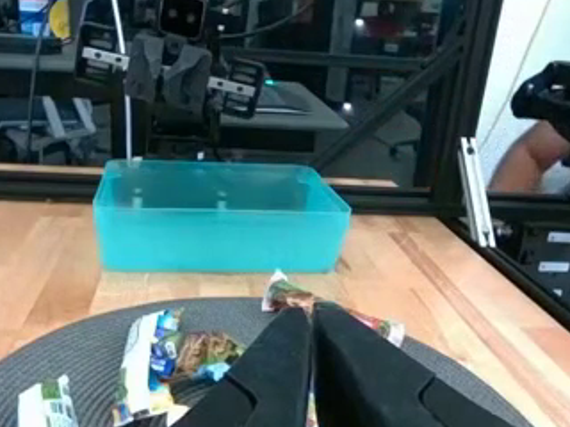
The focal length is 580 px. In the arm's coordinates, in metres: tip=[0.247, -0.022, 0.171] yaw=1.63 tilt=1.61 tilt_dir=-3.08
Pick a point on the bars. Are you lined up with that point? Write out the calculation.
Bars: pixel (170, 353)
Spot straight below the gripper: below the picture
Error right in the picture ≈ -0.043 m
Error up in the picture ≈ 0.231 m
Picture right, in the arm's axes = (cos(yaw), sin(yaw)) = (cos(1.63), sin(1.63)) = (-0.059, 0.998)
Picture up, in the arm's axes = (-sin(yaw), cos(yaw)) = (-0.998, -0.059)
Move = error right × picture right + error up × picture up = -0.043 × (-0.059, 0.998) + 0.231 × (-0.998, -0.059) = (-0.228, -0.057) m
Target = tip + move = (0.247, -0.022) + (-0.228, -0.057) = (0.019, -0.079) m
Distance to move = √((-0.228)² + (-0.057)²) = 0.235 m
Lined up (within 0.02 m)? 0.235 ≥ 0.02, so no
